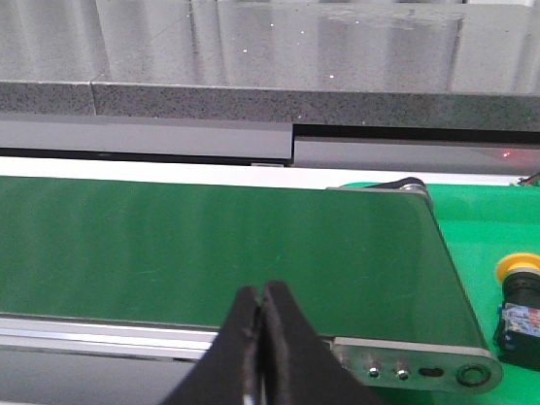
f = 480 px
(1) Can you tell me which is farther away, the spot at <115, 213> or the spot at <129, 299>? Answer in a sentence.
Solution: Of the spot at <115, 213> and the spot at <129, 299>, the more remote from the camera is the spot at <115, 213>.
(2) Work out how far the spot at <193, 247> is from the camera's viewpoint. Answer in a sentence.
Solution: Measured from the camera, the spot at <193, 247> is 30.9 centimeters away.
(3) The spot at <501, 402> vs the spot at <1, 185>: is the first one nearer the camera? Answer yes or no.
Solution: Yes
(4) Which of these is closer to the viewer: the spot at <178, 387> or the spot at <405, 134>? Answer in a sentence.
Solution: Of the spot at <178, 387> and the spot at <405, 134>, the camera is closer to the spot at <178, 387>.
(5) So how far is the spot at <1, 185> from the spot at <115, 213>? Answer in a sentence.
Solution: As the crow flies, the spot at <1, 185> to the spot at <115, 213> is 10.9 centimeters.
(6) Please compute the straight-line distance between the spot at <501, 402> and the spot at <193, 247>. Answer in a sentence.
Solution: As the crow flies, the spot at <501, 402> to the spot at <193, 247> is 20.9 centimeters.
